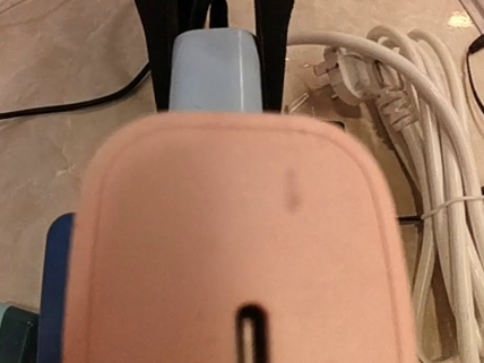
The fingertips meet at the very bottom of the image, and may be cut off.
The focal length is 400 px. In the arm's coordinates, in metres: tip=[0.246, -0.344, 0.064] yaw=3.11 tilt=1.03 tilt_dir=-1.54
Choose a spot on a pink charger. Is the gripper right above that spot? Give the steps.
Pink charger: pixel (238, 302)
Spot straight below the gripper: (197, 359)
Offset right in the image ≈ 0.011 m
Offset up in the image ≈ 0.001 m
Image right, in the arm's axes = (cos(yaw), sin(yaw)) = (cos(3.11), sin(3.11)) = (-1.000, 0.032)
Image up, in the arm's axes = (-sin(yaw), cos(yaw)) = (-0.032, -1.000)
Move = offset right × image right + offset up × image up = 0.011 × (-1.000, 0.032) + 0.001 × (-0.032, -1.000) = (-0.011, -0.001) m
Target = tip + move = (0.246, -0.344) + (-0.011, -0.001) = (0.235, -0.345) m
Length of the move = √((-0.011)² + (-0.001)²) = 0.011 m
Lined up (within 0.02 m)? 0.011 < 0.02, so yes
